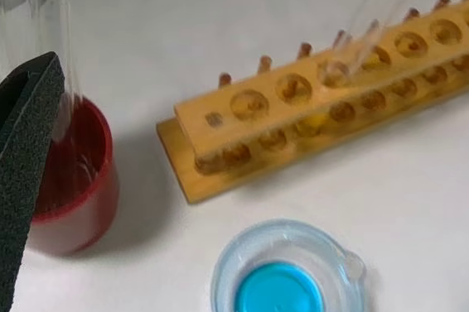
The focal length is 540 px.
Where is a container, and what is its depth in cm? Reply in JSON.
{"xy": [288, 295], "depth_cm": 34.5}
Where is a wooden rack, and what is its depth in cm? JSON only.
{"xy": [447, 42], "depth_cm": 36.8}
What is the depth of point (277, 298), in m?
0.343
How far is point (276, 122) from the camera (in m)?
0.317
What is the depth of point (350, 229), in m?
0.375
